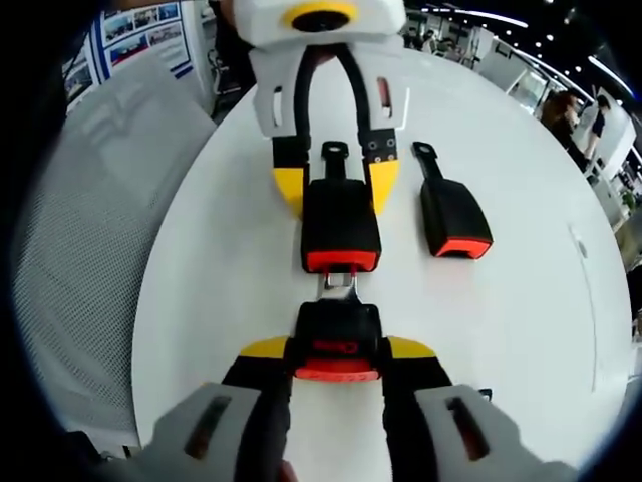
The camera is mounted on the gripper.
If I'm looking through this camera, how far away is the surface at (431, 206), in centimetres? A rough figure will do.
16 centimetres
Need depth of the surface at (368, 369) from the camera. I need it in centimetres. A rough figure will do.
10 centimetres
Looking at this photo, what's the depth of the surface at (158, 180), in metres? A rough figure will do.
0.19 metres
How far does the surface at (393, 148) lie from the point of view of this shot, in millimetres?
126 millimetres
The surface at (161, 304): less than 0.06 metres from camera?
No
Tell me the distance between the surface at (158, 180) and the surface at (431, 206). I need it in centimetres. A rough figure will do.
30 centimetres
